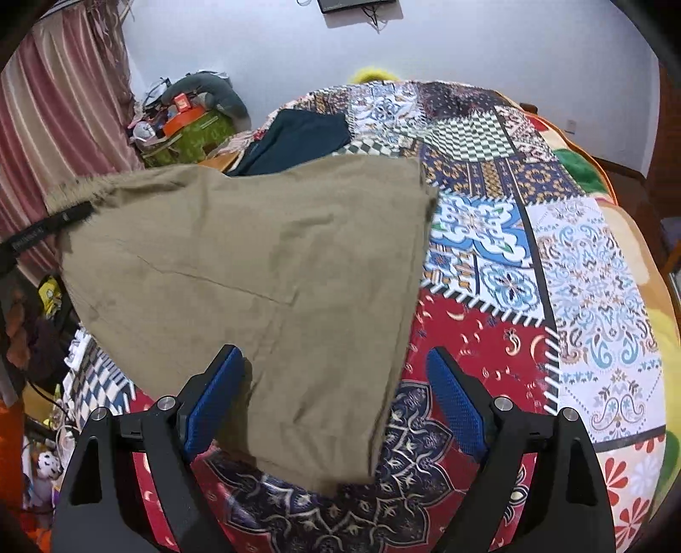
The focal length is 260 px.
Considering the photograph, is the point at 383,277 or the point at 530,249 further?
the point at 530,249

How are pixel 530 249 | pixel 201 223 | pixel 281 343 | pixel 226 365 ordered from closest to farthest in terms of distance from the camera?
1. pixel 226 365
2. pixel 281 343
3. pixel 201 223
4. pixel 530 249

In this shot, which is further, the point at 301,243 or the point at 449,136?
the point at 449,136

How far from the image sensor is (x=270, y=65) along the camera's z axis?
1172mm

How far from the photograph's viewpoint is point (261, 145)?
52.2 centimetres

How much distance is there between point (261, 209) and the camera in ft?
0.655

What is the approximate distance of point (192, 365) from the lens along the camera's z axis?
4.65 inches

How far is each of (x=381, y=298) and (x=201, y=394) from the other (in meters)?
0.109

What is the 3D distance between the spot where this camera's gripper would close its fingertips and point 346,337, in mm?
11

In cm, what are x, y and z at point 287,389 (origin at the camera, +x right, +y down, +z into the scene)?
(-2.1, 5.0, 11.4)

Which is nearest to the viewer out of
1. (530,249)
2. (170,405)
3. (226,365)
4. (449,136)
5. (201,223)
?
(170,405)

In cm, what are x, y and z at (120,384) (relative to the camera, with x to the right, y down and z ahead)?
(-14.7, 7.1, 12.7)

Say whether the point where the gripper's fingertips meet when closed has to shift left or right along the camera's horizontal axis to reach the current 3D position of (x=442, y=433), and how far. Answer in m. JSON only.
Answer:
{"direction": "right", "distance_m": 0.057}

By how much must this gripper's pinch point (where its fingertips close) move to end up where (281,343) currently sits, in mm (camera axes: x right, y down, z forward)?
(-27, -5, 1)

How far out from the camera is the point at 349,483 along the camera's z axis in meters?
0.089

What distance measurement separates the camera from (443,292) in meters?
0.178

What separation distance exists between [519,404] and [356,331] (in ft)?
0.379

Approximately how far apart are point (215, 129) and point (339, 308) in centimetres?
177.0

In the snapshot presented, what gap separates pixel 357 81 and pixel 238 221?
150.9cm

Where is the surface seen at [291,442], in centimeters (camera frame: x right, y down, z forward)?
(-1.8, 6.9, 9.7)

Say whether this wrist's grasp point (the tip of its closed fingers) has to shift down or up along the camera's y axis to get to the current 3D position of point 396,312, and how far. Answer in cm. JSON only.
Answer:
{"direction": "up", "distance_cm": 1.9}

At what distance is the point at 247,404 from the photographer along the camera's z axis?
10.8 cm

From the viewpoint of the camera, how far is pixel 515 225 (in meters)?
0.242

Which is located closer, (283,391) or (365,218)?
(283,391)

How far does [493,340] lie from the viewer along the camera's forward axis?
0.505 ft

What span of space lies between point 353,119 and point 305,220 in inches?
23.11

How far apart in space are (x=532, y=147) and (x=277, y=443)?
0.524 meters
